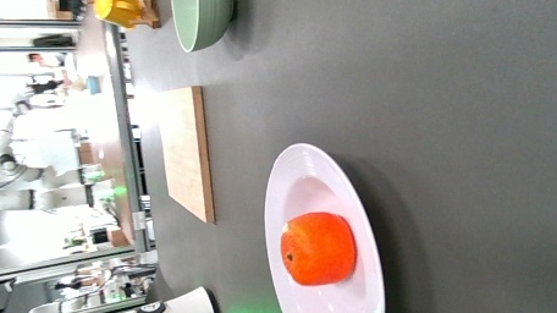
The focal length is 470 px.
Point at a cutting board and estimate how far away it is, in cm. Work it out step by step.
Location: (177, 108)
Edge pixels: (176, 89), (187, 207)
Span in the image = √((187 - 176)² + (207 - 89)²) = 119 px
Actual span ≈ 22.4 cm
Depth = focal length × actual span / span in the image = 470 × 22.4 / 119 = 88.5 cm
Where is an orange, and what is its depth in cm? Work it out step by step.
Location: (316, 241)
Edge pixels: (318, 212), (318, 284)
Span in the image = 284 - 212 = 72 px
Actual span ≈ 6.2 cm
Depth = focal length × actual span / span in the image = 470 × 6.2 / 72 = 40.5 cm
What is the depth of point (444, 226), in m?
0.314
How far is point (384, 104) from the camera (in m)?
0.353
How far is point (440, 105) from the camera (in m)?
0.301
